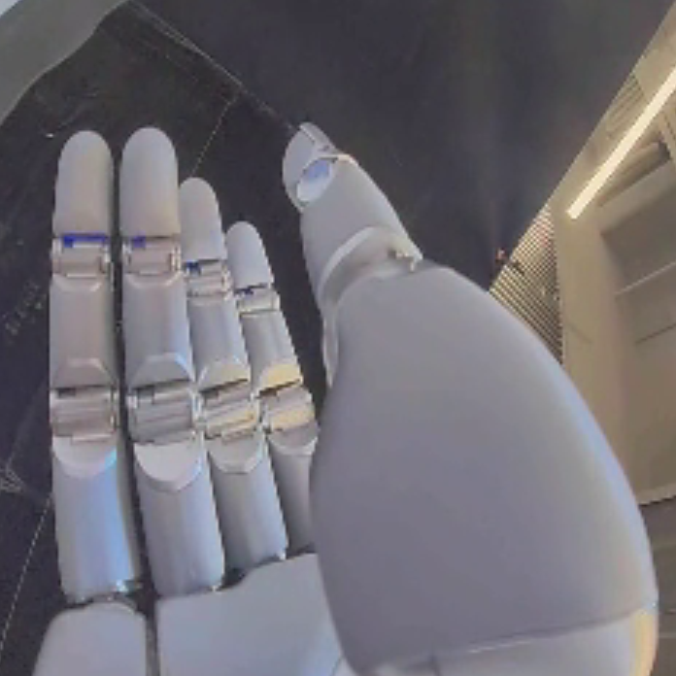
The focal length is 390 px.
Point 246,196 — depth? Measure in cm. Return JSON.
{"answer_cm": 83.0}
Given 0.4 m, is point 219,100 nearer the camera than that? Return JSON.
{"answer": false}
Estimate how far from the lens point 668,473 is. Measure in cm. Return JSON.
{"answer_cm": 170.1}
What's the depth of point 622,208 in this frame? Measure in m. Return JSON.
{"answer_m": 2.532}
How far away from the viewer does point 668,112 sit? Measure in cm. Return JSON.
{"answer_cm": 206.9}
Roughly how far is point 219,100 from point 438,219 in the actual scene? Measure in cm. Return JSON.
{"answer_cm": 72.3}
